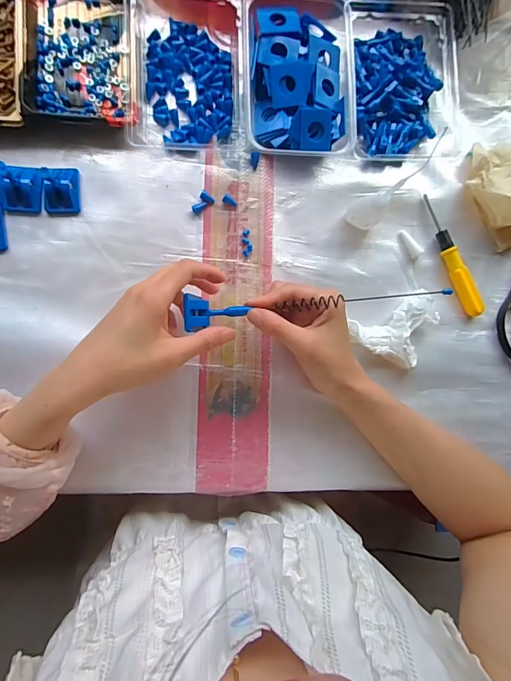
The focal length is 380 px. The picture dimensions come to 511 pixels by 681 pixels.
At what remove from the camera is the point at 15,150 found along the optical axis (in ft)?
1.24

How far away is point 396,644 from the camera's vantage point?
10.02 inches

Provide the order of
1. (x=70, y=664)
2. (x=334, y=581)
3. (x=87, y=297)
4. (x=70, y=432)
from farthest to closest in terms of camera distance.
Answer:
(x=87, y=297)
(x=70, y=432)
(x=334, y=581)
(x=70, y=664)

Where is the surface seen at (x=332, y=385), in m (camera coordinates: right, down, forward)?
(0.073, 0.042, 0.360)

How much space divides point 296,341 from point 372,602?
0.21m

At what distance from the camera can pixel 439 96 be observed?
44.2 centimetres

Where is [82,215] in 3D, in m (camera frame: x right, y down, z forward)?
(-0.177, -0.128, 0.389)

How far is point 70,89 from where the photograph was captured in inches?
15.26

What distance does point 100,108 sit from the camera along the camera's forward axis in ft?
1.28

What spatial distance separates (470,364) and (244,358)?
0.850 ft

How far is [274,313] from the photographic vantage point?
33.3cm

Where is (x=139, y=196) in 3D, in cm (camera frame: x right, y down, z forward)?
(-12.1, -15.0, 39.6)

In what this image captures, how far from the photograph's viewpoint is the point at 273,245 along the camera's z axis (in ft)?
1.35

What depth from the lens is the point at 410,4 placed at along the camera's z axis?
0.43 m

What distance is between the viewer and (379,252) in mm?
430

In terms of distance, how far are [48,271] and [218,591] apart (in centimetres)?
33.4

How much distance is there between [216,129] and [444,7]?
11.30 inches

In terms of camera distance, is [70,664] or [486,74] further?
[486,74]

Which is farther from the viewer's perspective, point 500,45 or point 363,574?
point 500,45

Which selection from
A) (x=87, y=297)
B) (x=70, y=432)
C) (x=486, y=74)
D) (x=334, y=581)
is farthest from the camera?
(x=486, y=74)

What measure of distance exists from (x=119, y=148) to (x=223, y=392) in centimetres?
27.7

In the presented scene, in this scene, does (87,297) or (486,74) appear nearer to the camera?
(87,297)

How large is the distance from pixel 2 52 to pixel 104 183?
158mm
